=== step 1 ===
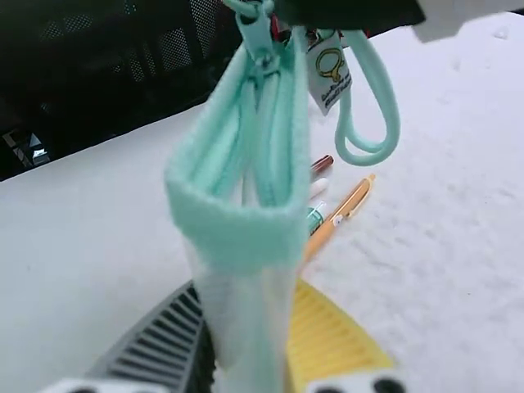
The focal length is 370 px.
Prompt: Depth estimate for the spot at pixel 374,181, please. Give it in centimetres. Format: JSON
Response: {"value_cm": 36.9}

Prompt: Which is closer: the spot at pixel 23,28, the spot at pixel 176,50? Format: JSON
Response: {"value": "spot at pixel 23,28"}

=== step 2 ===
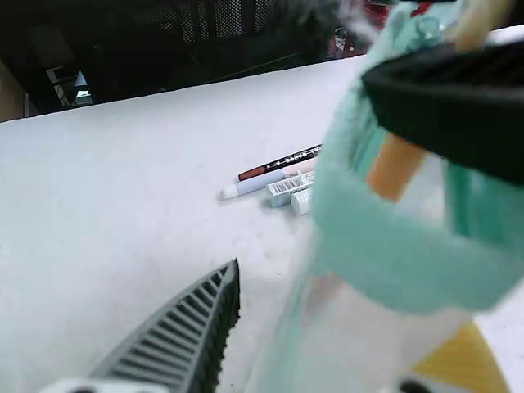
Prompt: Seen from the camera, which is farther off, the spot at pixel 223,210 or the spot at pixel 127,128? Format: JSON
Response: {"value": "spot at pixel 127,128"}

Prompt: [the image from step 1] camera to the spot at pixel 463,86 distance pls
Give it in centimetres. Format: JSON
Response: {"value_cm": 46.9}

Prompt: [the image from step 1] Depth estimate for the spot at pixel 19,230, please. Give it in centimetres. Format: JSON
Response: {"value_cm": 39.3}

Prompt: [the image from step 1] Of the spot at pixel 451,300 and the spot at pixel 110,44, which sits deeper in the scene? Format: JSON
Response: {"value": "spot at pixel 110,44"}

